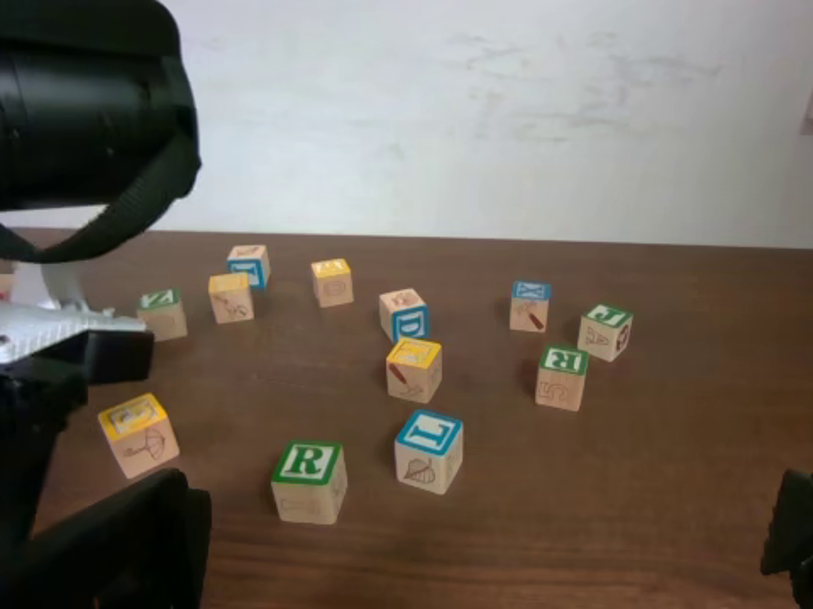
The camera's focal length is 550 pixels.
Could you tell me whether the yellow block located at (x=414, y=367) would fit into a gap 7 centimetres wide? Answer yes or no.
=> Yes.
Q: distance between the yellow block located at (x=414, y=367) and the blue block located at (x=431, y=449)? Roughly is fine.
=> 8 centimetres.
If I'm looking through this camera, how far away is the yellow block located at (x=414, y=367)? Roughly is fine.
=> 38 centimetres.
